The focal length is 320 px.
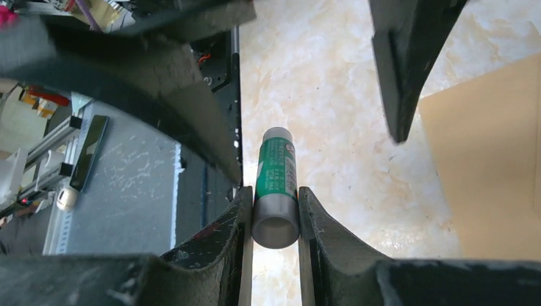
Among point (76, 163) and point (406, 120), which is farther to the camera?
point (76, 163)

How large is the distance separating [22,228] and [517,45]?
42.22 inches

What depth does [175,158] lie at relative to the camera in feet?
1.581

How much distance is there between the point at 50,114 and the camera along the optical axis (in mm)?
3811

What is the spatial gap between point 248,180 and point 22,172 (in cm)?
82.6

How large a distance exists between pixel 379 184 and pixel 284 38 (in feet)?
0.766

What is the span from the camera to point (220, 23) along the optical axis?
5.60 inches

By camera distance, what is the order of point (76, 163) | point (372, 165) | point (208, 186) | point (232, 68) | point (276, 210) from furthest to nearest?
point (76, 163), point (232, 68), point (208, 186), point (372, 165), point (276, 210)

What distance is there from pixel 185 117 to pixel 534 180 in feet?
0.744

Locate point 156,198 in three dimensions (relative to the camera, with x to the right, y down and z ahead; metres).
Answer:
(-0.170, 0.068, 0.485)

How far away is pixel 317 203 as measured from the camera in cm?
11.7

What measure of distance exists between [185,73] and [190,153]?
32.5 cm

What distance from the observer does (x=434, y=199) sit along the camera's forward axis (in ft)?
0.795

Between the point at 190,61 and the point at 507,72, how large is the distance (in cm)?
23.3

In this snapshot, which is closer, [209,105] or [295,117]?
[209,105]

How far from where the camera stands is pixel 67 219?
2.196 feet

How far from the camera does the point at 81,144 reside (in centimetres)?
72.3

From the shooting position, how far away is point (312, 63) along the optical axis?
36.4 centimetres

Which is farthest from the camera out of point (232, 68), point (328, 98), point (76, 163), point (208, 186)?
point (76, 163)

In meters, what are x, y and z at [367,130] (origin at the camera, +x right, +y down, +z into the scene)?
(0.091, -0.021, 0.296)

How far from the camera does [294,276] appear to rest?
30.5 cm

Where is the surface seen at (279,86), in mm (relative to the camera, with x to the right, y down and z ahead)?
(12, -81, 388)

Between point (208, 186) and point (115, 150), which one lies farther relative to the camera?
point (115, 150)
